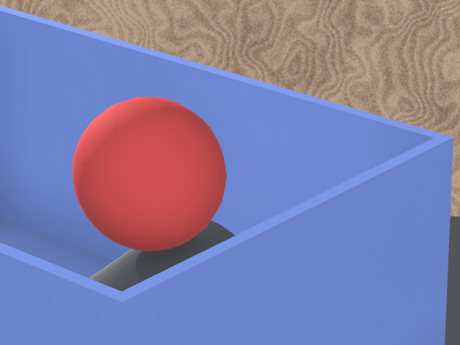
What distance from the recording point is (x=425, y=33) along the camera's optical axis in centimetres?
128.9

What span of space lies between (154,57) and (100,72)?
1.58 inches

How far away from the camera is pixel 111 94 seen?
91.8cm

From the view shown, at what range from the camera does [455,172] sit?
1.32m

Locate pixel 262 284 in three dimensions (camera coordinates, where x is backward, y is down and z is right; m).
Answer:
(-0.715, 0.042, 0.012)

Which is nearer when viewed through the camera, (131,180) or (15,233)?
(131,180)

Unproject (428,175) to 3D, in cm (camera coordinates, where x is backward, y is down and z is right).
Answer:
(-78.5, 0.1, 8.2)

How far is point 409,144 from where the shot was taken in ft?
2.63

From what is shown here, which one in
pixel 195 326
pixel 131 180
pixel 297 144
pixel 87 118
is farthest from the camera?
pixel 87 118

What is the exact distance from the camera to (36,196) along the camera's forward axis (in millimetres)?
981

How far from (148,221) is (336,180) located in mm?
107

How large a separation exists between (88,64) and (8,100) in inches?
2.73

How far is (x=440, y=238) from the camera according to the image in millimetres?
805

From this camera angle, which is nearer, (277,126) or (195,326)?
(195,326)

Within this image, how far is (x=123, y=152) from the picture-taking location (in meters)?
0.76

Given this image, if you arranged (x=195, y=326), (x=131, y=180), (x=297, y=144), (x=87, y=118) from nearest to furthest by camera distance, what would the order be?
1. (x=195, y=326)
2. (x=131, y=180)
3. (x=297, y=144)
4. (x=87, y=118)

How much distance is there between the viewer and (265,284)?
71.7cm

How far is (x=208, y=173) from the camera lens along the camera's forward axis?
0.77 meters

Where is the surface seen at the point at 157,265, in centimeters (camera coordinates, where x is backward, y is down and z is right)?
(-79.2, 3.9, -3.0)

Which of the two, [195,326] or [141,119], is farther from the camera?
[141,119]

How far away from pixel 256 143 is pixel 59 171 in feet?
0.46

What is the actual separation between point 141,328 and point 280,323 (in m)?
0.08
